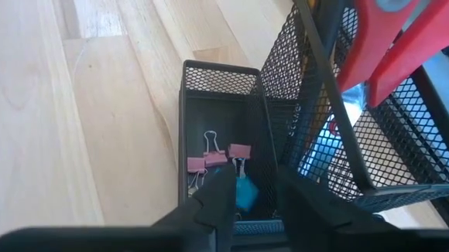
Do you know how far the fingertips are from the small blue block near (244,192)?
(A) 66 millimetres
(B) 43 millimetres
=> (A) 66 millimetres
